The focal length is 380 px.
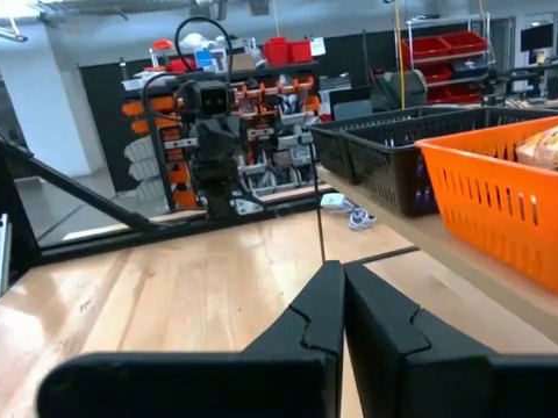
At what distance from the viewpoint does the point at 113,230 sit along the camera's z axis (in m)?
0.785

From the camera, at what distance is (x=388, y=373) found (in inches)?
2.48

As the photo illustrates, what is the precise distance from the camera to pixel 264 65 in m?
2.190

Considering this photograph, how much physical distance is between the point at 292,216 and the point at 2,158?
20.17 inches

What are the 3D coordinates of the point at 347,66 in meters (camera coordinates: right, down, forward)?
(0.730, -1.519, 3.974)

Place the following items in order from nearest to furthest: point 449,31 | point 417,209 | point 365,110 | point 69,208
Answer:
point 417,209
point 365,110
point 69,208
point 449,31

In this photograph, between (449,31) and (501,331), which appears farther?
(449,31)

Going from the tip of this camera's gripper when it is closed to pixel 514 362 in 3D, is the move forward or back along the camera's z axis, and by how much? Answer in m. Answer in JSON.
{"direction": "back", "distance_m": 0.075}

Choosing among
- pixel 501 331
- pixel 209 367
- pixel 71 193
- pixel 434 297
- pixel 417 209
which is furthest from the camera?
pixel 71 193

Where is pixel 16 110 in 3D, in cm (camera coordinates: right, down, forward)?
(-282.1, -106.0, 423.0)

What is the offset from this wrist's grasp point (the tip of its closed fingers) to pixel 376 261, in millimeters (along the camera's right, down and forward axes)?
(119, 55, 414)

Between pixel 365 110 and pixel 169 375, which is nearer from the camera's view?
pixel 169 375

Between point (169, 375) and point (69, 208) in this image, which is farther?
point (69, 208)

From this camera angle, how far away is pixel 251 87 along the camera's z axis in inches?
87.06

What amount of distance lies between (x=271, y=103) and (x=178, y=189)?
90.1 cm

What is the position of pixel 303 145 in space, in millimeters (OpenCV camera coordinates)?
(156, -385, 2291)

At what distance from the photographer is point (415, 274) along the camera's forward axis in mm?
470

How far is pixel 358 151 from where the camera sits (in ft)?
0.997

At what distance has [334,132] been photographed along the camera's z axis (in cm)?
34.6

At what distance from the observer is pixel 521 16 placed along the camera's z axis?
4.305 metres

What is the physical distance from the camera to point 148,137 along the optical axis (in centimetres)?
259.3

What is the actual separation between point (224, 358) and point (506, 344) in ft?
1.235

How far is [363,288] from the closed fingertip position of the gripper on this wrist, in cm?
2.5

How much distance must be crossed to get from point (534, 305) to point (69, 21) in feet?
16.467

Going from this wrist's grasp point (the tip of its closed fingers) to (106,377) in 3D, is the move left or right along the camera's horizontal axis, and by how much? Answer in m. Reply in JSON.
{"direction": "left", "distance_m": 0.034}

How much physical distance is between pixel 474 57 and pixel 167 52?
10.506 feet

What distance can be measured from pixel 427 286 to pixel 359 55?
157.59 inches
